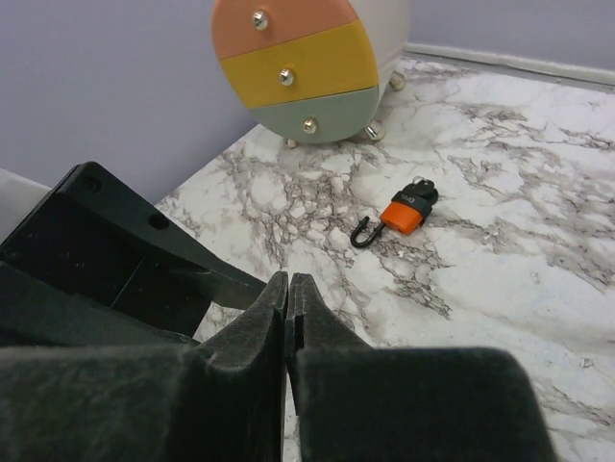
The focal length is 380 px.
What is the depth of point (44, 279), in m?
0.16
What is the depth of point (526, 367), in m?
0.29
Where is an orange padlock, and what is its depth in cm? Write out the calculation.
Pixel: (408, 209)
Edges: (359, 247), (435, 188)
Span in the image = sqrt((435 - 359)**2 + (247 - 188)**2) = 96 px
Actual span ~ 10.9 cm
Depth = focal length * actual span / span in the image = 380 * 10.9 / 96 = 43.1 cm
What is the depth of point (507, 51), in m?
0.56
